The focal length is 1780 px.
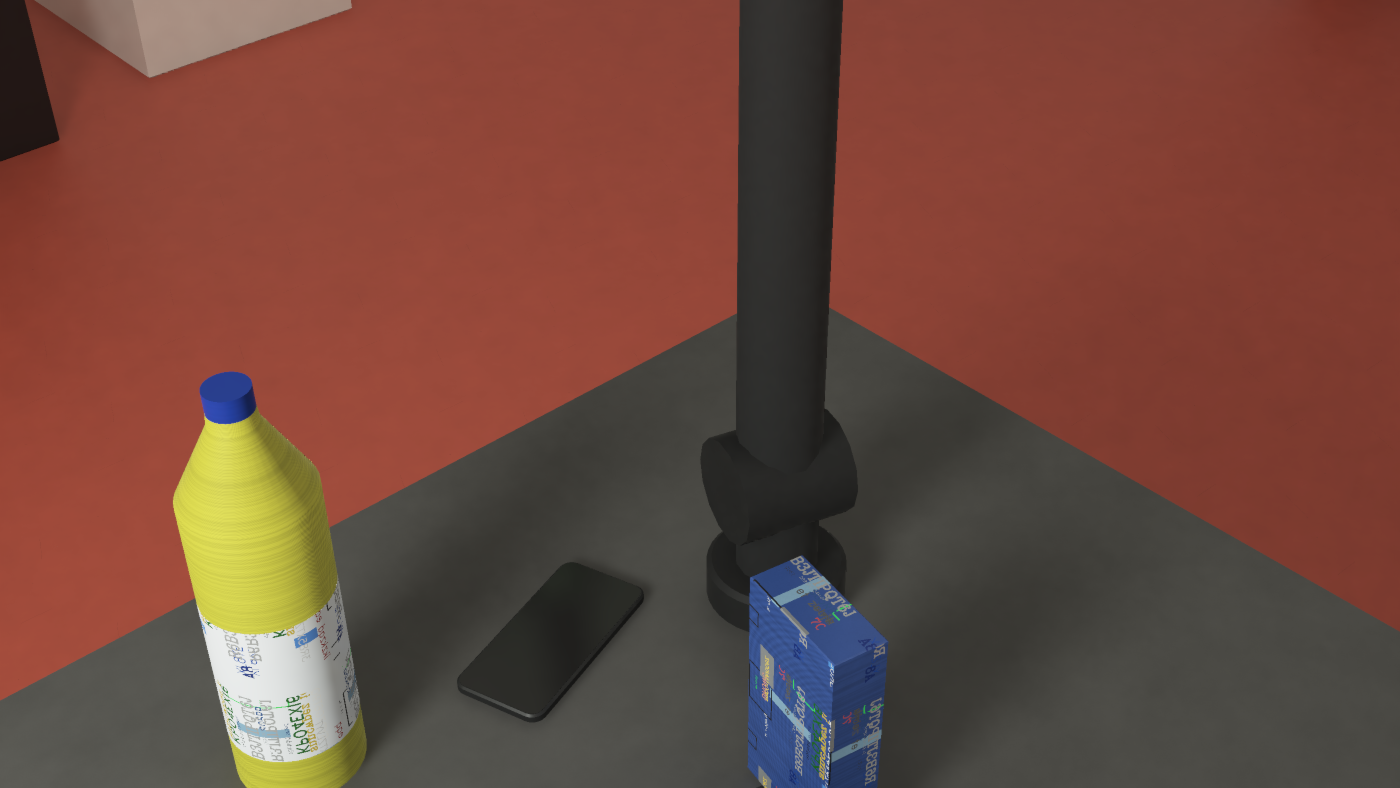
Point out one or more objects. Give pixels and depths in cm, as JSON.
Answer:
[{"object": "phone", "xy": [550, 642], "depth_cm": 128.7}, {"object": "box", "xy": [812, 683], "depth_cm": 106.5}]

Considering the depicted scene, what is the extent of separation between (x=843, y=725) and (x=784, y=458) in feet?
0.727

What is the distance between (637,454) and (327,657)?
1.346 ft

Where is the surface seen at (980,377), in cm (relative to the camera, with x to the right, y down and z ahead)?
(40.8, -2.4, 258.6)

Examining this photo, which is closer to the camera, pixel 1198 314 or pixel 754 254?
pixel 754 254

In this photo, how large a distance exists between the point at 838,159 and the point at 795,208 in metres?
2.033

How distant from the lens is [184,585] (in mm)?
2243

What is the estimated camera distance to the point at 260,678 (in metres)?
1.110

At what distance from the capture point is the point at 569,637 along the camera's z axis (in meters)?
1.291

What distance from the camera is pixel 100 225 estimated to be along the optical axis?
2.949 meters

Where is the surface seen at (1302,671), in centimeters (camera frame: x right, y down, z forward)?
(43.0, 19.8, 126.9)

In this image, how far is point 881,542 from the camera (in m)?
1.384

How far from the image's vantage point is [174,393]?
2571 millimetres

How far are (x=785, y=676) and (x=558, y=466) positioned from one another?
16.53 inches

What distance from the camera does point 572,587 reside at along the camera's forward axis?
4.375 ft

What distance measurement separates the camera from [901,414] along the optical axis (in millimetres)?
1515

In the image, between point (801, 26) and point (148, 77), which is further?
point (148, 77)

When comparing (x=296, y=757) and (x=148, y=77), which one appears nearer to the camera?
(x=296, y=757)
